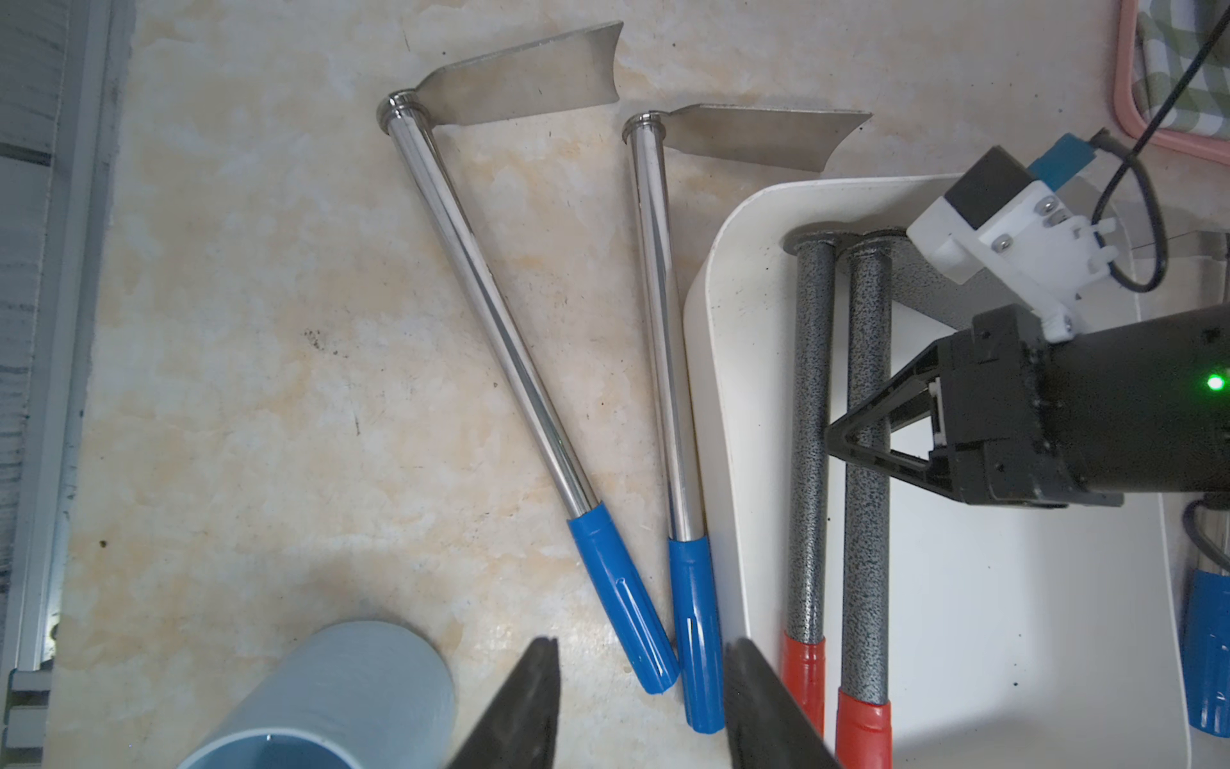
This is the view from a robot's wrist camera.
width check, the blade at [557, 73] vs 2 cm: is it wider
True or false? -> true
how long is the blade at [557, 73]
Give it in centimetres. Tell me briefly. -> Estimated 11.0 cm.
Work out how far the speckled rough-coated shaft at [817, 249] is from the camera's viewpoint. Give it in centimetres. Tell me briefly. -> It's about 24.0 cm away.
